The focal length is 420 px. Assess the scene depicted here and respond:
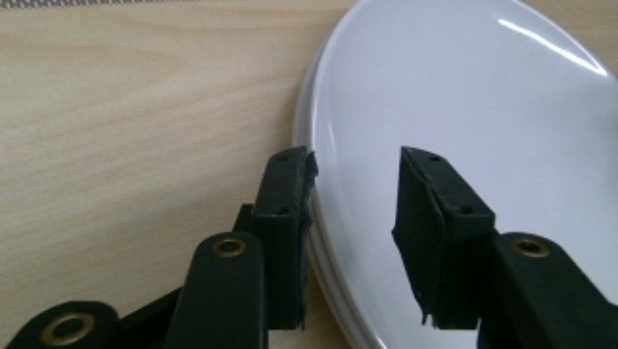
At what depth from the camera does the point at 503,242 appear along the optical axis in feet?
0.23

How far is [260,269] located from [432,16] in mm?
165

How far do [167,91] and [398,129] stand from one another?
0.09 m

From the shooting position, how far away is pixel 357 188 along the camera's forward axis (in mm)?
145

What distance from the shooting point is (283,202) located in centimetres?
7.8

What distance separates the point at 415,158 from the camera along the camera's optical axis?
0.303 feet

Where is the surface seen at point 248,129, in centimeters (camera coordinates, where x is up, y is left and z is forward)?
(1.7, 2.2, 15.3)

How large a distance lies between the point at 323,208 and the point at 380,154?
57mm

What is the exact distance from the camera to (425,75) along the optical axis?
0.18 m

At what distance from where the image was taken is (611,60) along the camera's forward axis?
28.9cm

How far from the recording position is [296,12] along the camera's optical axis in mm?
183

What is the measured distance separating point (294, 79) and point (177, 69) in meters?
0.05

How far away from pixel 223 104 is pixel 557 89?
0.582 feet

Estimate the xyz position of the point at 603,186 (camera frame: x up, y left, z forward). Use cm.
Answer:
(-0.6, -14.8, 20.4)

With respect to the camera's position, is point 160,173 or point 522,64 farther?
point 522,64

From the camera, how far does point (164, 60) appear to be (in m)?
0.15

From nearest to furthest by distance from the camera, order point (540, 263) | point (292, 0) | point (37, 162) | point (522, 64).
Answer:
1. point (540, 263)
2. point (37, 162)
3. point (292, 0)
4. point (522, 64)

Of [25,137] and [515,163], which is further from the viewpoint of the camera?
[515,163]

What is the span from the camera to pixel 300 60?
174mm

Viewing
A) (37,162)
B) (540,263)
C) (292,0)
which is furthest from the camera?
(292,0)

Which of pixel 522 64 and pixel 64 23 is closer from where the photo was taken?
pixel 64 23

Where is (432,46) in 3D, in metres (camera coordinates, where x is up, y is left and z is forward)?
(0.059, -0.057, 0.188)
